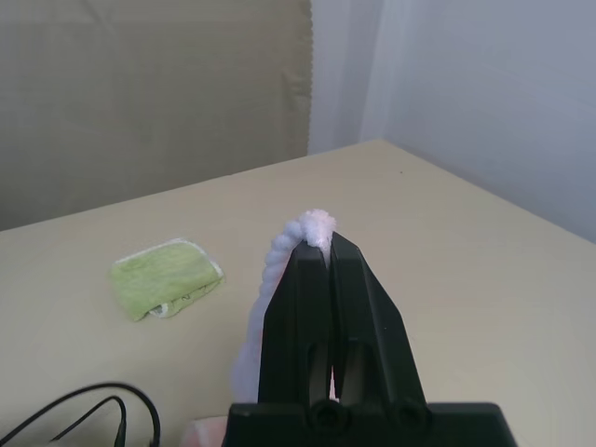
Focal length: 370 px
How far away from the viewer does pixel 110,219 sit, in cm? 75.7 centimetres
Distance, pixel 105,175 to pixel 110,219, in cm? 64.3 centimetres
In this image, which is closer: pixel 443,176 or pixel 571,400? Pixel 571,400
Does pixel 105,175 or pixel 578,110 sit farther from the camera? Pixel 105,175
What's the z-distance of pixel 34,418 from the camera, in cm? 44.0 centimetres
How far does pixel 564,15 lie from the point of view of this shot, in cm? 75.2 centimetres
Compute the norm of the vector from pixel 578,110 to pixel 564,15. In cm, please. 19.6 centimetres
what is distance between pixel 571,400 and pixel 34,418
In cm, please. 69.4 centimetres
